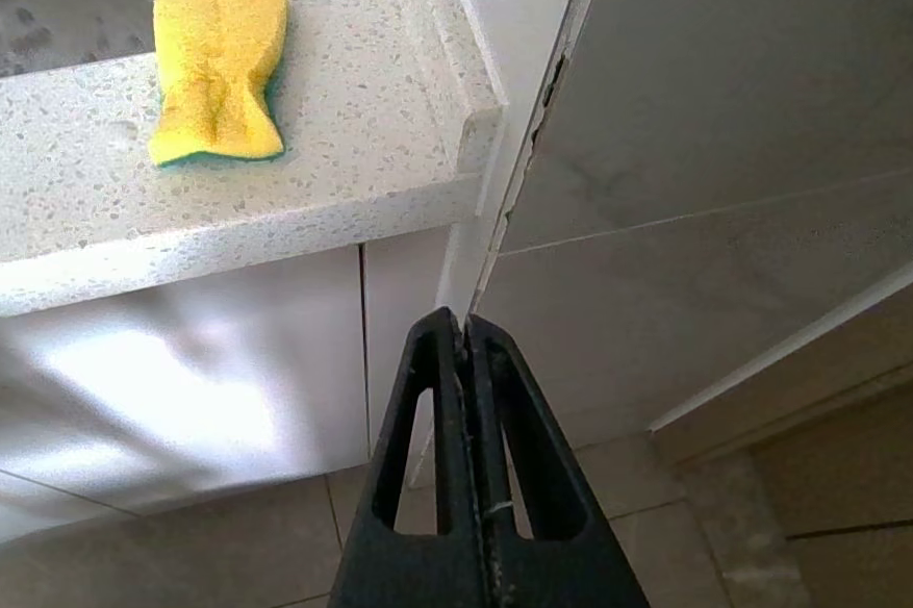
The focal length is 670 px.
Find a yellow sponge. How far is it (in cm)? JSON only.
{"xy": [220, 23], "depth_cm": 30.6}
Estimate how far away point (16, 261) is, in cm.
29.2
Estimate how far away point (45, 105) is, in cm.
31.6
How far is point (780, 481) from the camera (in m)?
1.126
